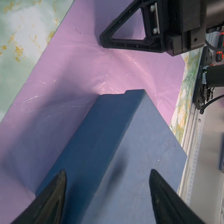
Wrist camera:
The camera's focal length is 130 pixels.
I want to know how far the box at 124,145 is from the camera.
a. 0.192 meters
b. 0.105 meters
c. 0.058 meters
b. 0.105 meters

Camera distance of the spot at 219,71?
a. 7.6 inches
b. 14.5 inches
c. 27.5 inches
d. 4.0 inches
b. 14.5 inches

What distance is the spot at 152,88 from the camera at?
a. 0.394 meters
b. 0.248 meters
b. 0.248 meters

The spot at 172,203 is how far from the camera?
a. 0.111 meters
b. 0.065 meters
b. 0.065 meters

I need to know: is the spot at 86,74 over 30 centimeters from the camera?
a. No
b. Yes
a. No

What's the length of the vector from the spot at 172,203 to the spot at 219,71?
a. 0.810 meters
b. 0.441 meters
b. 0.441 meters

